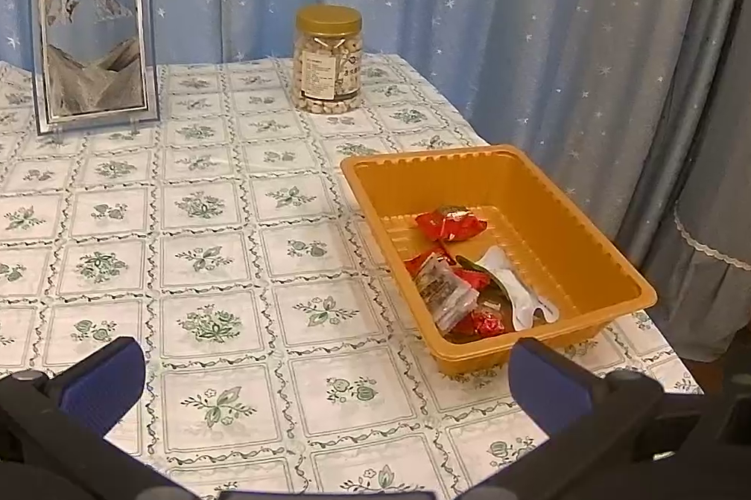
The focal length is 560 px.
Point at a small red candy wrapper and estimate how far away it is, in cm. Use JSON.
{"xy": [447, 225], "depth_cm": 54.7}
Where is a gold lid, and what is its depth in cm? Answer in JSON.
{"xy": [314, 20], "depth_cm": 74.0}
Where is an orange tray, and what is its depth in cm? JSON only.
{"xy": [555, 248], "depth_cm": 52.4}
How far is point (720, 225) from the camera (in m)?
1.169
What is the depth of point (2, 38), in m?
0.852
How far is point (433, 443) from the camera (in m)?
0.369
